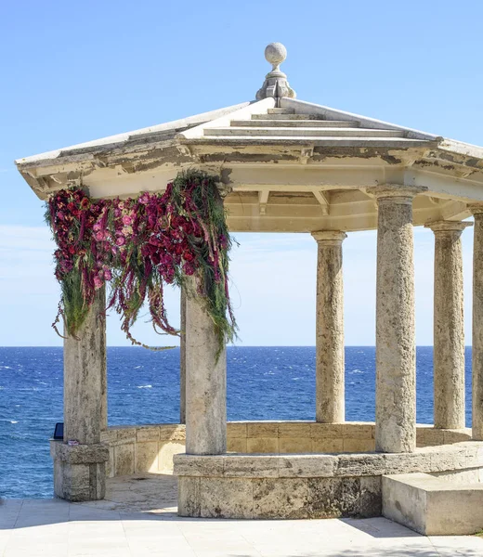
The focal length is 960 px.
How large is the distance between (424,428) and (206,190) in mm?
6825

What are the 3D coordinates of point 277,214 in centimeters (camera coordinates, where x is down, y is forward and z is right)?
(-119, 1795, 67)

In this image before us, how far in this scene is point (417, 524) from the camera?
11.2m

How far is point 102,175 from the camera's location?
535 inches

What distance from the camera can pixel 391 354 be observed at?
41.4ft

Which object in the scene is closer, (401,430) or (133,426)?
(401,430)

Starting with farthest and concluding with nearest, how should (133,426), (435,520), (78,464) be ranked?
(133,426) > (78,464) > (435,520)

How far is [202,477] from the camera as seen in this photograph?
12094 millimetres

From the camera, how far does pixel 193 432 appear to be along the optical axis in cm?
1229

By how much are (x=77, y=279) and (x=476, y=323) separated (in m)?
6.16

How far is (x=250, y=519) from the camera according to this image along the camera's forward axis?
39.6 ft

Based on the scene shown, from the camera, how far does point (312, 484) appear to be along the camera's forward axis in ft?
39.9

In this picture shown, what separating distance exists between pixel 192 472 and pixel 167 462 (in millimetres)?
5166

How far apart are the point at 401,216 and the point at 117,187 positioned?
398 cm

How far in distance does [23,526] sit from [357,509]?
4.17 m

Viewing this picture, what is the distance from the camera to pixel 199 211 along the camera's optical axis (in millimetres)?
12234

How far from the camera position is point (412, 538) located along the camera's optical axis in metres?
10.9

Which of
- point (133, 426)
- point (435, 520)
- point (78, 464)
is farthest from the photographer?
point (133, 426)

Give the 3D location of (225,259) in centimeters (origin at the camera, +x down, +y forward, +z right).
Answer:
(-25, 1249, -21)

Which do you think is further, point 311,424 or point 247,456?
point 311,424

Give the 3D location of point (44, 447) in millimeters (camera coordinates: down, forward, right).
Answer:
(9303, 52719, -10832)

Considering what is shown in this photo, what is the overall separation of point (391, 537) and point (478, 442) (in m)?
3.39

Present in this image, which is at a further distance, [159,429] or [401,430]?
[159,429]
